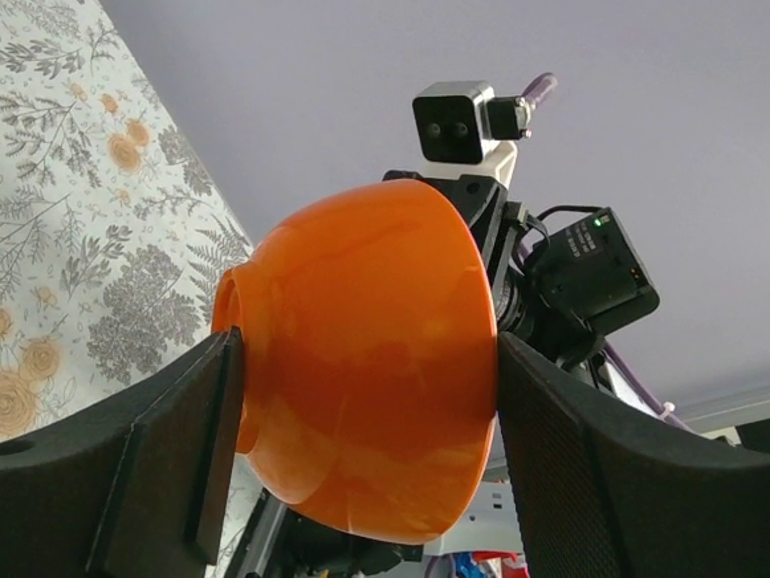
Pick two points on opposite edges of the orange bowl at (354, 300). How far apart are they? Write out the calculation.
True size ≈ 9.1 cm
Edges: (328, 199), (398, 542)
Size in pixels = √((398 − 328)² + (542 − 199)²) = 350 px
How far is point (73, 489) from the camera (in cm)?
6.4
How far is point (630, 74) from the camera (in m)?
0.636
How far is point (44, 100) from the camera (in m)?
0.499
